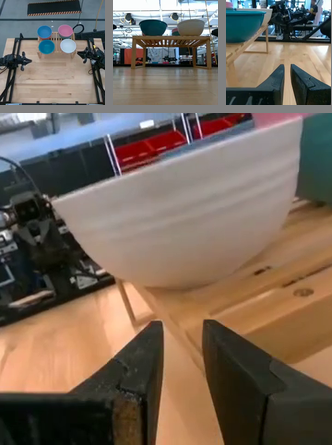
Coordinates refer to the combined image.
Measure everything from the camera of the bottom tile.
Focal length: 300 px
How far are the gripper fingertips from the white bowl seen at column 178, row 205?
The white bowl seen at column 178, row 205 is 5 cm away.
